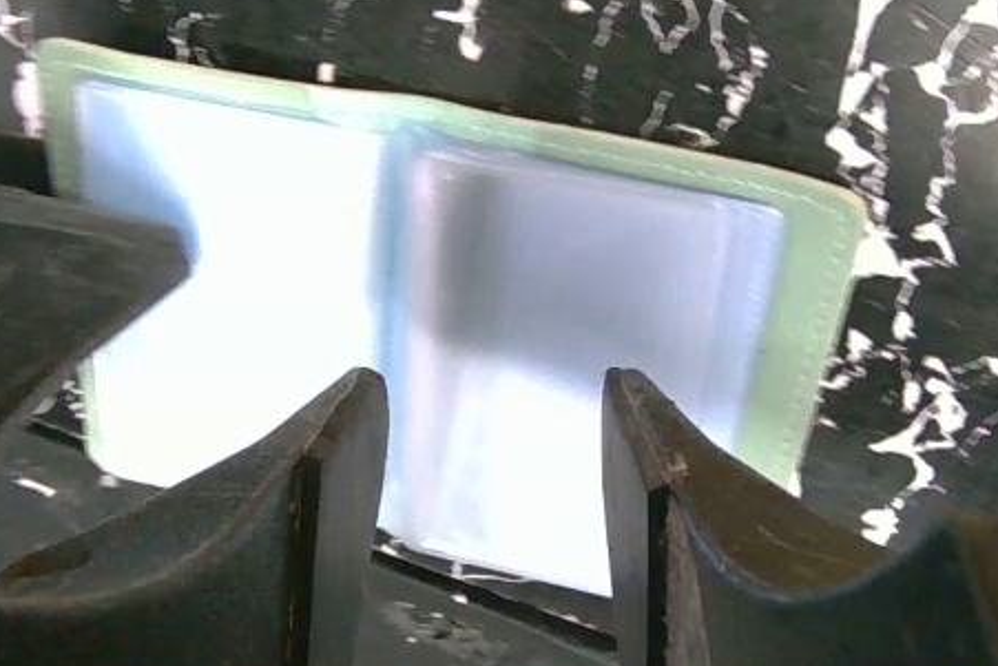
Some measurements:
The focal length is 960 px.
> Measured only along the gripper's pointing direction, how far away from the fingertips is the card holder at pixel column 485, row 255? (Unit: cm)
About 3.6 cm.
